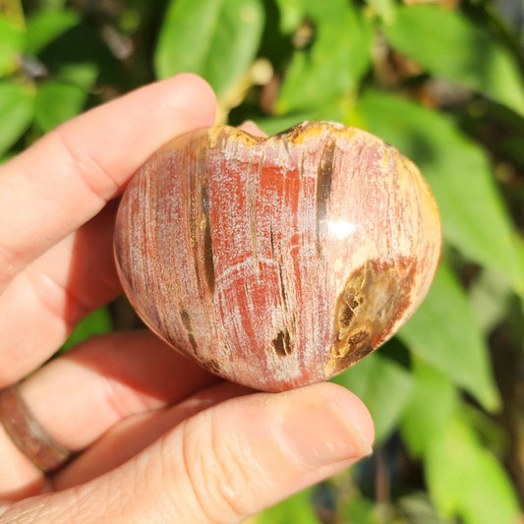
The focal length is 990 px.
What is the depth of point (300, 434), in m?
0.18
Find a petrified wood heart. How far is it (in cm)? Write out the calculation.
Pixel: (277, 249)
Edge pixels: (115, 252), (439, 243)
Size in the image = sqrt((439 - 115)^2 + (252 - 243)^2) = 324 px
True size ≈ 5.9 cm
Distance = focal length * true size / size in the image = 990 * 5.9 / 324 = 18.0 cm
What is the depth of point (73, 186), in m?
0.21
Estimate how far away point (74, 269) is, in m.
0.23
